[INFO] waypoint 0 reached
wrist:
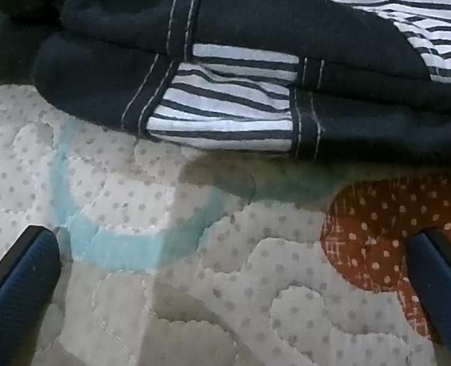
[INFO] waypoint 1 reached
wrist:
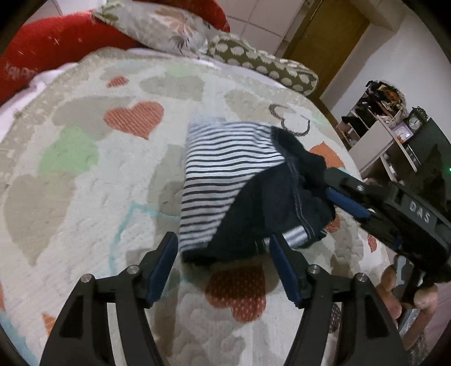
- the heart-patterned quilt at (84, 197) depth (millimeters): 127
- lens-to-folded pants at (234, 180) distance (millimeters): 140
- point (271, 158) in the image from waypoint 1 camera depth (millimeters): 155
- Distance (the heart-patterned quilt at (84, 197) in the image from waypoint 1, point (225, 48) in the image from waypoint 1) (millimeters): 539
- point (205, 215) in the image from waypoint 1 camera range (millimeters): 127
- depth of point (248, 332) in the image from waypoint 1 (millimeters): 112
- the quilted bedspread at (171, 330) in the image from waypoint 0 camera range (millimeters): 90
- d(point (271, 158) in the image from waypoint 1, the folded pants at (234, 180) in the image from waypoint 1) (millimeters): 44
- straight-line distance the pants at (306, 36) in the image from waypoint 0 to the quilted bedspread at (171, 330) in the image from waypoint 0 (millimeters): 87
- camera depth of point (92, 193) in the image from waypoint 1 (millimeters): 132
